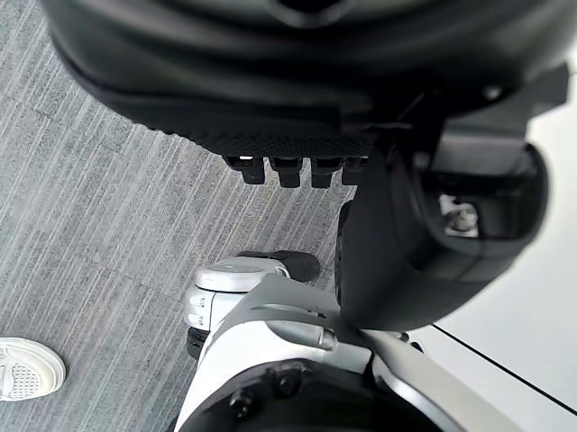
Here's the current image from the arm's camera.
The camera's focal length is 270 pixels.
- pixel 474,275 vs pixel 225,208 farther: pixel 225,208
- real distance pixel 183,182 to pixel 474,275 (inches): 23.9
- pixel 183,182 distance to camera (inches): 22.7
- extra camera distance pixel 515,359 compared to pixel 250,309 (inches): 6.6
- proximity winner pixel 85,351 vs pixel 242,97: pixel 242,97
